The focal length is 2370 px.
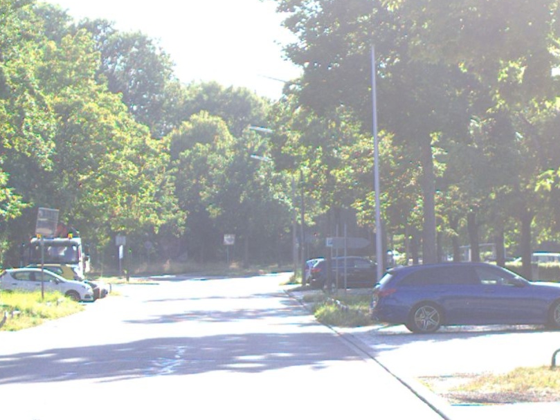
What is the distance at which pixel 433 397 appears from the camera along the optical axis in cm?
2687

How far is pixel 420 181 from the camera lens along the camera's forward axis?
72556mm

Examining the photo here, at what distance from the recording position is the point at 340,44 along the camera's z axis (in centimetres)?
5950

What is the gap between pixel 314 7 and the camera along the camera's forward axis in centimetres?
6118

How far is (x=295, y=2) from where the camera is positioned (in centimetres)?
6173

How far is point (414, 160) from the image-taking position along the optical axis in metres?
73.3
